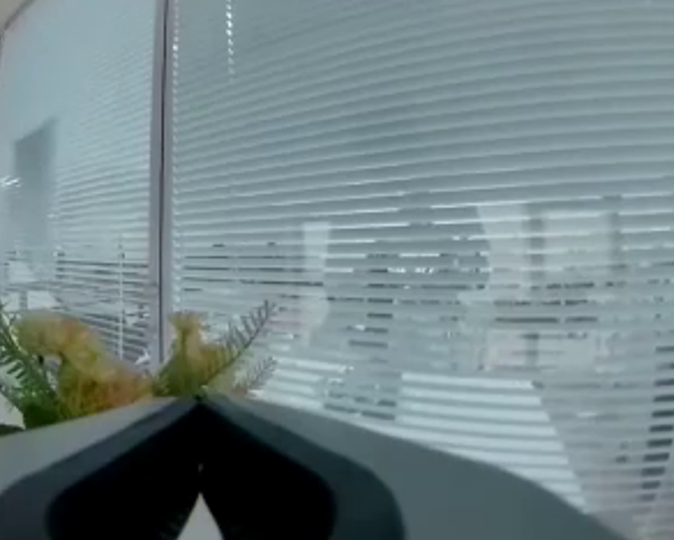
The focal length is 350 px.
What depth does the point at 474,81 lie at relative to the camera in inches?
18.59

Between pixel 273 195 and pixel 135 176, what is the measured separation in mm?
361

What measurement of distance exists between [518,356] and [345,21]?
57.3 centimetres

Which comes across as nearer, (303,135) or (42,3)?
(303,135)

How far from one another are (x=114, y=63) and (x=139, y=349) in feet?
2.414

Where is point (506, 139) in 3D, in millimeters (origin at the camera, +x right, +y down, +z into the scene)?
(242, -171, 471)

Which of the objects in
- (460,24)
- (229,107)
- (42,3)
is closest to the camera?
(460,24)

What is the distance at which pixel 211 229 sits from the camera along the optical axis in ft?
2.042

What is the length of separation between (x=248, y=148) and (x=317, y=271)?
25.1cm

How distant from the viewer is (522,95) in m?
0.457

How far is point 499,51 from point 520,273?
1.014ft

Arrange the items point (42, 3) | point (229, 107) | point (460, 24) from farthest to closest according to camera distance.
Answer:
point (42, 3)
point (229, 107)
point (460, 24)

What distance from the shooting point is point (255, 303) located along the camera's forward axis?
2.000 ft

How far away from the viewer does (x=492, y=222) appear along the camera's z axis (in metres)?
0.490

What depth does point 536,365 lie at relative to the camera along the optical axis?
19.27 inches

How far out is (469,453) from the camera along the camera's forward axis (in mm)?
522

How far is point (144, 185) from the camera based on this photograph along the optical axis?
66.1cm

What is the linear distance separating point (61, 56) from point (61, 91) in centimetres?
13.2

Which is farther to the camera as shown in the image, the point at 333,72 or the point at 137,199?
the point at 137,199

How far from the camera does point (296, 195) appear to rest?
22.35 inches

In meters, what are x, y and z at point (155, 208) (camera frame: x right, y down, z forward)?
(-0.376, -0.126, 0.654)

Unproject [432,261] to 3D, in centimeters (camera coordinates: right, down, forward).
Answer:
(13.7, -1.0, 51.8)

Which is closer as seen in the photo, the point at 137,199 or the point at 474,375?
the point at 474,375
